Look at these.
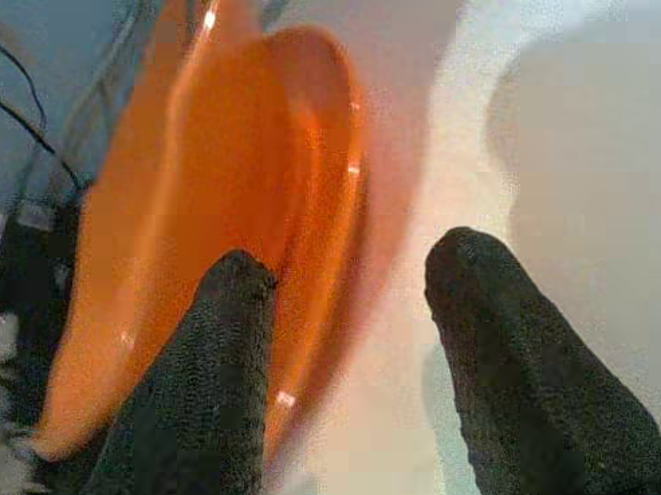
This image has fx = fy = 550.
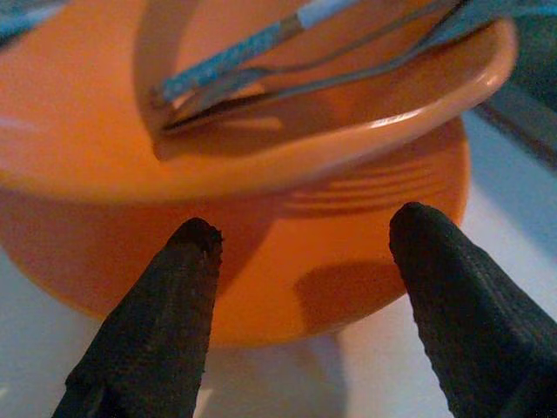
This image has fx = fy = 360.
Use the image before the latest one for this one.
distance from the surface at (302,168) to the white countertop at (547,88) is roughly 9.8 centimeters
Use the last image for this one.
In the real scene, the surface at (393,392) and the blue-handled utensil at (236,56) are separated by 15.0 centimeters, point to point.
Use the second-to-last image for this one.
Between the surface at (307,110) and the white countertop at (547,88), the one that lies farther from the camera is the surface at (307,110).
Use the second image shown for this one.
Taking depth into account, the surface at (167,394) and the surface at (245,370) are 5.8 centimeters apart.
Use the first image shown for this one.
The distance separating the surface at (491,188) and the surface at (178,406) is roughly 9.6 centimeters.
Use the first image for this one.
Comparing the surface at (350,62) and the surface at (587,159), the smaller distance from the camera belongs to the surface at (587,159).
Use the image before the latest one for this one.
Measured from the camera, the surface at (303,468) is 16.2 centimeters away.
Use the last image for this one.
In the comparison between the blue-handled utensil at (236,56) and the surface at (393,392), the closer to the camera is the surface at (393,392).
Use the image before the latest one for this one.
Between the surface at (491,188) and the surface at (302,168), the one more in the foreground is the surface at (491,188).
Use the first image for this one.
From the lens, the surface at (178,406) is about 6.3 centimeters away.
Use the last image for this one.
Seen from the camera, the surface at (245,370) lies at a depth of 11.6 centimeters.
